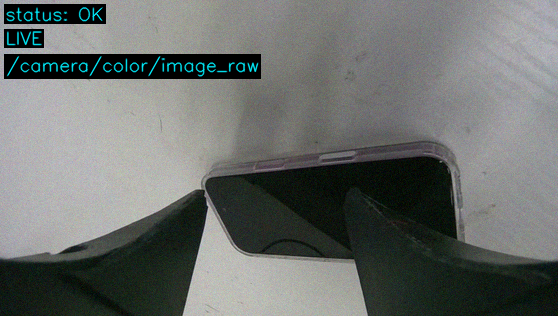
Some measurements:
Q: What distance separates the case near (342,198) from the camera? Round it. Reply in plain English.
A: Looking through the camera, the case near (342,198) is about 16cm away.
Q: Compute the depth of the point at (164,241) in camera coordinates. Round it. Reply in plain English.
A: Measured from the camera, the point at (164,241) is 10cm away.
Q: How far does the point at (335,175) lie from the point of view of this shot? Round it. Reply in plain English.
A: The range from the camera to the point at (335,175) is 16cm.
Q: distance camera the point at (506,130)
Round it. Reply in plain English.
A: The estimated depth of the point at (506,130) from the camera is 12cm.
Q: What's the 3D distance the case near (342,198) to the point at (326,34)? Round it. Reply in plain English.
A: Going straight from the case near (342,198) to the point at (326,34) covers 9cm.
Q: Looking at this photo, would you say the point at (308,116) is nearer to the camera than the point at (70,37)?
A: Yes
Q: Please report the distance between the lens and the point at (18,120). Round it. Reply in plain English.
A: The point at (18,120) lies at roughly 28cm from the camera.
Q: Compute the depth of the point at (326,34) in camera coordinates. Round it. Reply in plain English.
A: Seen from the camera, the point at (326,34) lies at a depth of 13cm.
